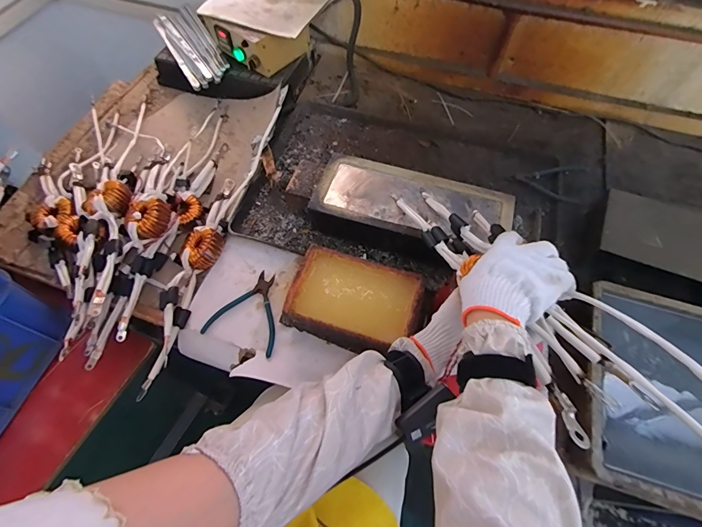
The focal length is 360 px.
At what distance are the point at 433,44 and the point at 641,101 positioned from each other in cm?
51.2

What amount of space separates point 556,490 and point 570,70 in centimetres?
94.8

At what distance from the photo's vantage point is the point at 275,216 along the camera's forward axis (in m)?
0.73

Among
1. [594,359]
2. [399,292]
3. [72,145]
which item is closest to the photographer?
[594,359]

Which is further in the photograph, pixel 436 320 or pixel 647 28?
pixel 647 28

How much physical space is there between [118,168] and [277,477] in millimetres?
754

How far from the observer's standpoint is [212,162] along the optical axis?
77.9cm

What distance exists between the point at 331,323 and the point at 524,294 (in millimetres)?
286

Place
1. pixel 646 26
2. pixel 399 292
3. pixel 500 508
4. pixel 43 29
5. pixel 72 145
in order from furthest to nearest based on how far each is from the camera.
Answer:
pixel 43 29, pixel 72 145, pixel 646 26, pixel 399 292, pixel 500 508

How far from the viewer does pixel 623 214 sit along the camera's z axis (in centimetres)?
64.8

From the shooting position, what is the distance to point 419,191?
2.146ft

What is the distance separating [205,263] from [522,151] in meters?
0.70

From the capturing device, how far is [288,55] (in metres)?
0.87

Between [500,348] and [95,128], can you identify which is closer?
[500,348]

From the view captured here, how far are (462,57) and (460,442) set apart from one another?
0.94 metres

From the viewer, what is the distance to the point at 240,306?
2.069 ft

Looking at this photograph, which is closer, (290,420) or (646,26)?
(290,420)

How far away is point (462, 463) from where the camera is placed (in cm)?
26.2

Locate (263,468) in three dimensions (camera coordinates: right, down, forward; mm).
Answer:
(-67, 155, 277)

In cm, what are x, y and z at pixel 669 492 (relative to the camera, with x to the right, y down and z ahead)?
(39.4, 28.3, 45.0)

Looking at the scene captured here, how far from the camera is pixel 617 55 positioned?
2.636ft

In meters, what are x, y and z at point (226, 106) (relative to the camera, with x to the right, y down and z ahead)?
(-0.308, -0.388, 0.899)

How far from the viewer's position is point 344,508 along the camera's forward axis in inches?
21.17
